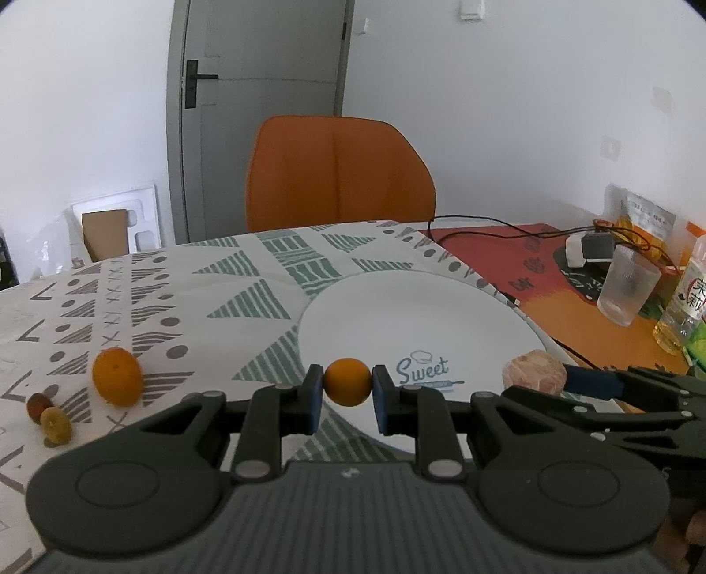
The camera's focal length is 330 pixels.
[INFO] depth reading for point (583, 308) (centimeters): 39.9
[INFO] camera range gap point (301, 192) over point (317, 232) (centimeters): 20.4
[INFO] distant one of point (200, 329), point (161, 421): point (200, 329)
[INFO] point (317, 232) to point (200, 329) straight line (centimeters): 25.2
